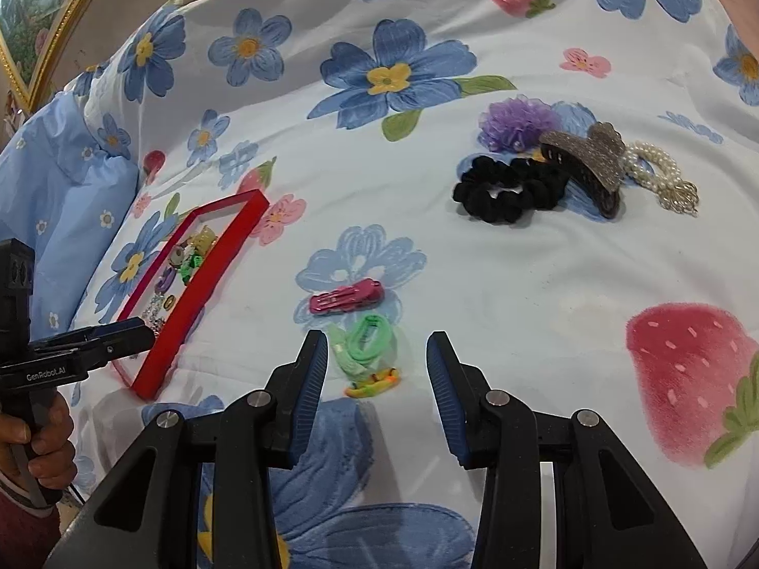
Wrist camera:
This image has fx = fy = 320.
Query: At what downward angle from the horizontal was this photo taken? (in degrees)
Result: 49
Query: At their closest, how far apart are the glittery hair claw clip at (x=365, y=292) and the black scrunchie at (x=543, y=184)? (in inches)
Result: 3.3
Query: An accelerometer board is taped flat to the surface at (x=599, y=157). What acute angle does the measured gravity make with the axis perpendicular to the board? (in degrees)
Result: 12
